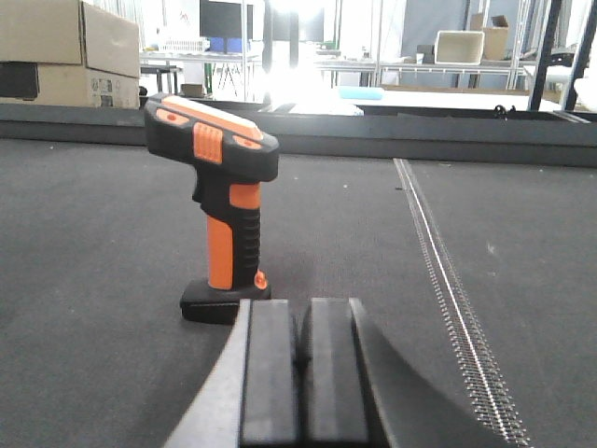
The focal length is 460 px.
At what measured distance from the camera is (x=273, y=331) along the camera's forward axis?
0.321 feet

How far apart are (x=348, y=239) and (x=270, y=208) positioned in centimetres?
14.6

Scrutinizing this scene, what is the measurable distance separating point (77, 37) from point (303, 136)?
51.7cm

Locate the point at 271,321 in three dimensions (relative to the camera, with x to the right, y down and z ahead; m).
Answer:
(-0.006, 0.024, 0.101)

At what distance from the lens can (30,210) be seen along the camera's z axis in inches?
25.33

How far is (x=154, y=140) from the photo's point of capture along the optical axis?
33.3 centimetres

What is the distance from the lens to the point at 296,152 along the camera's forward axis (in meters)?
0.977

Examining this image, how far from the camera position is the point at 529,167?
2.955 feet

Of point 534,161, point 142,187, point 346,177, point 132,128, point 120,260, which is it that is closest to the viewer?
point 120,260

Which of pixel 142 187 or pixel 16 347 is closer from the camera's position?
pixel 16 347

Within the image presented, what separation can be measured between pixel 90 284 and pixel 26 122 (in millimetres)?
739

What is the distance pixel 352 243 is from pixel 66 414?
0.350 m

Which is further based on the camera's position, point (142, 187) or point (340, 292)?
point (142, 187)

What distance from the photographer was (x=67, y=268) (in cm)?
48.8

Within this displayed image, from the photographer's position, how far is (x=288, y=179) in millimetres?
802

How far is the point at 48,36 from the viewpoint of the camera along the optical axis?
0.984 m

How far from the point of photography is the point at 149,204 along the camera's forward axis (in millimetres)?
671

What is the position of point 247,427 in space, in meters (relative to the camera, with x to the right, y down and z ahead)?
(-0.008, 0.034, 0.074)

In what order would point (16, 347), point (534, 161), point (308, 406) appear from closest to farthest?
point (308, 406) → point (16, 347) → point (534, 161)

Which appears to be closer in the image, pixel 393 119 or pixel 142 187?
pixel 142 187

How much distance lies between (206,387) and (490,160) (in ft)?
3.114

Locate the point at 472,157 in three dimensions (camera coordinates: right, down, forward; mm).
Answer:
(352, -106, 935)

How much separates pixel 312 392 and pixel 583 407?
0.319m
